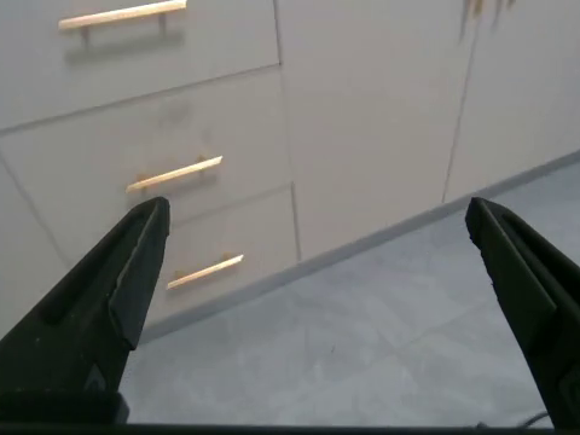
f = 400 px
[request] How far into the scene is pixel x=152, y=150, counting from the camera in cm? No need to be exact. Say it as you would aloud.
[reply] sixty centimetres
[request] Can you tell how far pixel x=328, y=232 is from the camera in cm? No need to be exact. Say it as you would aloud.
[reply] ninety centimetres
[request] Quick one: pixel x=475, y=23 or pixel x=196, y=309, which is farther out from the camera?
[reply] pixel x=196, y=309
[request] pixel x=367, y=227 or pixel x=242, y=378 nearer to camera
[reply] pixel x=242, y=378
[request] Guess how far pixel x=241, y=341 is from the lens. (in cm) No need to be exact. Say it as you would aloud.
[reply] seventy-nine centimetres
[request] distance pixel x=328, y=232 and pixel x=475, y=23
(in cm) No need to be exact. Say it as you would aloud.
[reply] fifty-one centimetres
